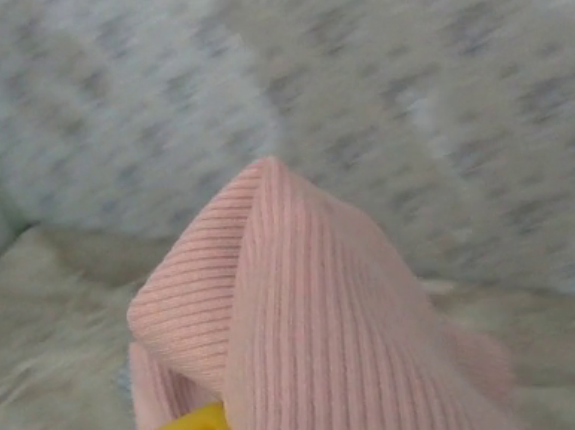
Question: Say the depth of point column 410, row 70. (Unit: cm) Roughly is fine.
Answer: 51 cm

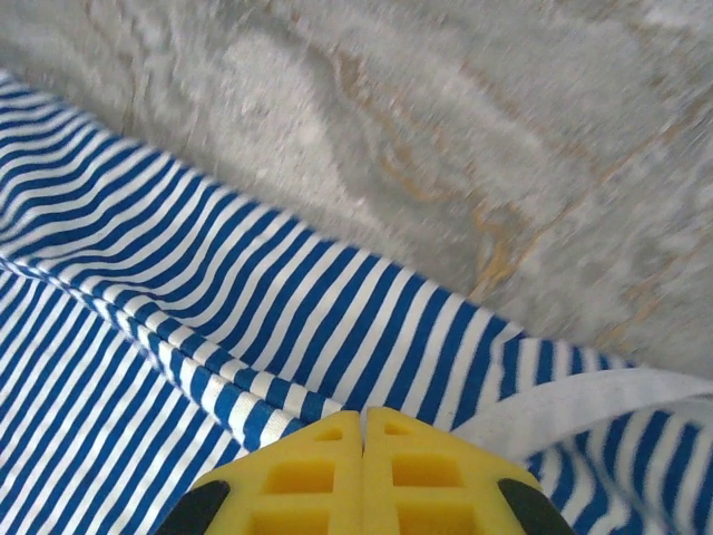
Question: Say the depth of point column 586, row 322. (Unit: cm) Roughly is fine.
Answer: 15 cm

